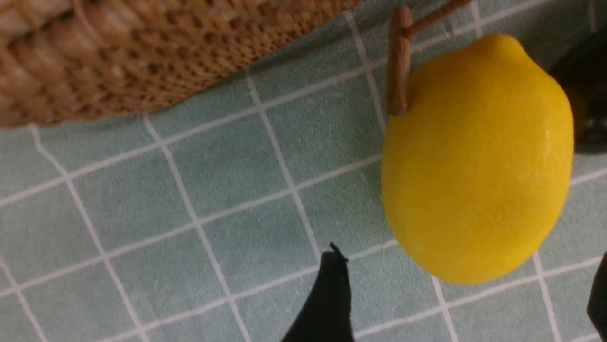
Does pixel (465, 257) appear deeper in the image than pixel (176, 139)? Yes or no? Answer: No.
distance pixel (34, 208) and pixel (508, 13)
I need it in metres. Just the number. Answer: 0.226
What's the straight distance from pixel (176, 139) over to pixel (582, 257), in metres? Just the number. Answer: 0.194
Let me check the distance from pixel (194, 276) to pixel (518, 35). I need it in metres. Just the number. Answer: 0.179
